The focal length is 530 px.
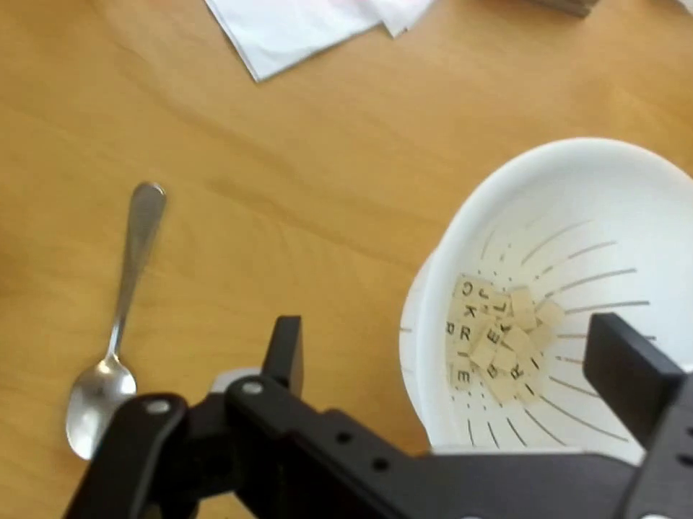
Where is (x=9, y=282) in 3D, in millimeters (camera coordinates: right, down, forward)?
(-223, 16, 352)

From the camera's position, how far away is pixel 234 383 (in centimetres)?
11.5

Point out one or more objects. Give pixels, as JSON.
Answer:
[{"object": "white bowl", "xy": [684, 253]}]

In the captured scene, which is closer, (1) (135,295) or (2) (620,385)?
(2) (620,385)

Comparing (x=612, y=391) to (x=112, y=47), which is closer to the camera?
(x=612, y=391)

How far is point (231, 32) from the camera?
429 mm

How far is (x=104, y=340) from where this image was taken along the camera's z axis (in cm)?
36.7

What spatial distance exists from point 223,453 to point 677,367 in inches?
4.24

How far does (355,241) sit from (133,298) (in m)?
0.175

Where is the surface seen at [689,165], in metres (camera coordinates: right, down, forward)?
(0.379, -0.104, 0.586)

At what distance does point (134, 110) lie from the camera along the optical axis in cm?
39.6

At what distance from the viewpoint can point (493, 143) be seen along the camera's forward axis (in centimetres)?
50.4

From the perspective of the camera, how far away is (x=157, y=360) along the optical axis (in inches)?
14.84

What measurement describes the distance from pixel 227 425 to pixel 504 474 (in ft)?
0.185

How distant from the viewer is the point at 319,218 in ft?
1.424

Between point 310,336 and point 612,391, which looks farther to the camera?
point 310,336

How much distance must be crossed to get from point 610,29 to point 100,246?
561 mm

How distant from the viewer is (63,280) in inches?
14.29
